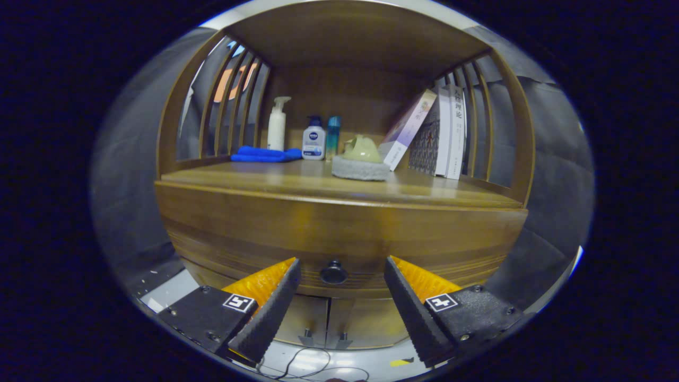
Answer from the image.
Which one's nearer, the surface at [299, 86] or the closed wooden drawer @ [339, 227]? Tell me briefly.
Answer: The closed wooden drawer @ [339, 227] is the nearer one.
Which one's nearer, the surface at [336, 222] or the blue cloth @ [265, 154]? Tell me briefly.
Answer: The surface at [336, 222] is the nearer one.
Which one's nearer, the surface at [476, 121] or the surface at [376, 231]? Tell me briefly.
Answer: The surface at [376, 231] is the nearer one.
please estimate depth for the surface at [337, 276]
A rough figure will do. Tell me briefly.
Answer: 5 inches or so.
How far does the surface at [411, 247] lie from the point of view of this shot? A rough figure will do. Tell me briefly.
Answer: About 5 inches.
